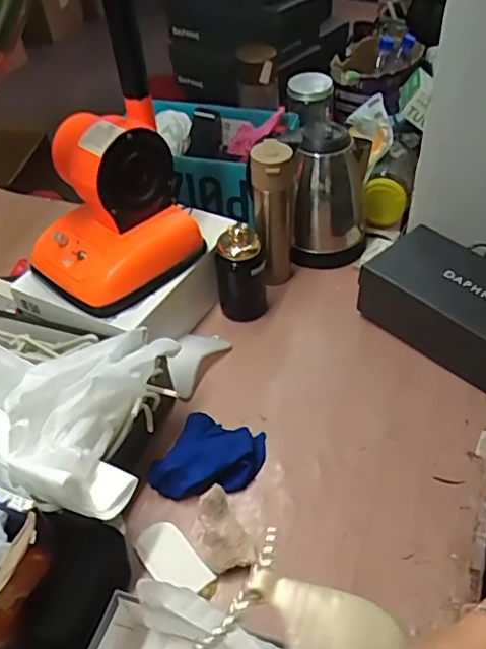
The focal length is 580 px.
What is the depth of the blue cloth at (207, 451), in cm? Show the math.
Edges: (155, 461), (265, 460)
Actual size ≈ 14.4 cm
Size in the image = √((265 - 155)² + (461 - 460)²) = 110 px
Depth = focal length · actual size / size in the image = 580 · 14.4 / 110 = 75.9 cm
